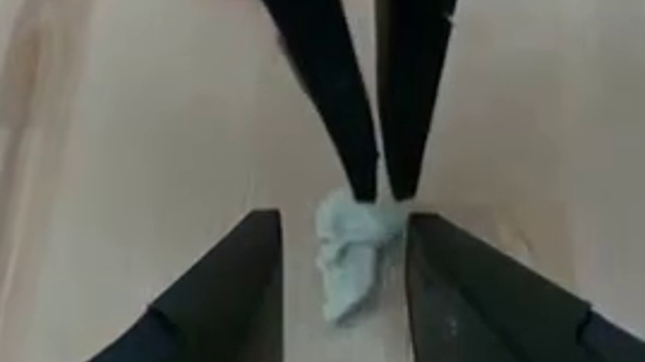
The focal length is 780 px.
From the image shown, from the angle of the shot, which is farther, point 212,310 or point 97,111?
point 97,111

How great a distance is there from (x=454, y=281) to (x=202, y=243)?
11.8 cm

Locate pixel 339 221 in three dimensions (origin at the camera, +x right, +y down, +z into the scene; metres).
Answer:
(0.004, 0.010, 0.195)

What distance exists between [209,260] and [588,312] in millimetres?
40

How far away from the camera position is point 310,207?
0.197 m

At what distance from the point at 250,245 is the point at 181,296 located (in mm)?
16

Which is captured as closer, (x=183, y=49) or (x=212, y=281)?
(x=212, y=281)

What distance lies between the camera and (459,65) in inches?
8.19

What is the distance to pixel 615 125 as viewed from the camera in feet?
0.657

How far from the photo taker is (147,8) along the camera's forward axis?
0.220m

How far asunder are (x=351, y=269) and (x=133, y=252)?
5.5cm

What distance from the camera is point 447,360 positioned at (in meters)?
0.091

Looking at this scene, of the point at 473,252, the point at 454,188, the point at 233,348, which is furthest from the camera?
the point at 454,188

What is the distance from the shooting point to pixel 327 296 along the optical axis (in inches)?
7.45

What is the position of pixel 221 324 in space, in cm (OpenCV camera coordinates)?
(-0.9, 1.3, 7.2)

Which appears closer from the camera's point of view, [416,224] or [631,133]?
[416,224]

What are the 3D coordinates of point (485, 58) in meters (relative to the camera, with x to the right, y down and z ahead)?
(0.043, -0.033, 0.208)

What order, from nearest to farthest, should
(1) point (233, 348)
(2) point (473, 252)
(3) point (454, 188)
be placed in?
(1) point (233, 348)
(2) point (473, 252)
(3) point (454, 188)

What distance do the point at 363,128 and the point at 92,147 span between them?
0.097 m

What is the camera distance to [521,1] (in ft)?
0.701

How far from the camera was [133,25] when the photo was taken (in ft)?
0.717

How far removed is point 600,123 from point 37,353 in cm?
15.1

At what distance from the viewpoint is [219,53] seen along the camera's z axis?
214 millimetres
